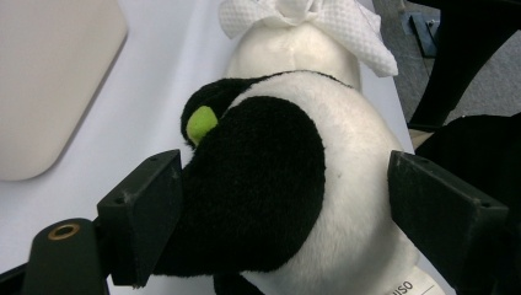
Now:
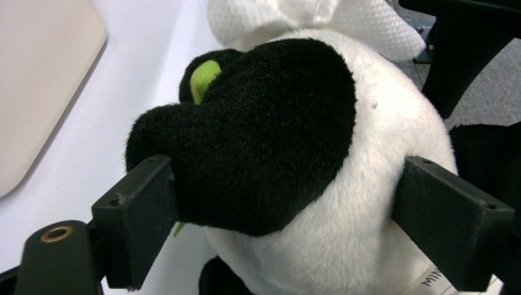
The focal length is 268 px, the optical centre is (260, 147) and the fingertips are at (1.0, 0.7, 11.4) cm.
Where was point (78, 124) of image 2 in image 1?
[103, 111]
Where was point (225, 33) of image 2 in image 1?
[230, 28]
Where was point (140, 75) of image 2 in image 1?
[158, 66]
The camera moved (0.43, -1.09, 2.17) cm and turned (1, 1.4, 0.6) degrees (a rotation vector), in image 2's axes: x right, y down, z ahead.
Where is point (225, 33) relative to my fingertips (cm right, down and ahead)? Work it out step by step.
In image 1: (230, 28)
Lens distortion: small
Without the rotation = (230, 28) rotated by (-1, -1.4, -0.6) degrees = (222, 34)
Shift in x = 222 - 225 = -3 px, too small to triangulate
Depth by eye ~ 13.7 cm
Right of the camera = (x - centre x) * depth / focal length = (225 - 260) * 13.7 / 268 = -1.8 cm
Down from the camera = (y - centre y) * depth / focal length = (33 - 147) * 13.7 / 268 = -5.8 cm
Offset = (right, down, depth) - fingertips = (-1.8, -5.8, 13.7) - (1.0, 0.7, 11.4) = (-2.8, -6.5, 2.3) cm
Would closing now pinch that exact spot? no
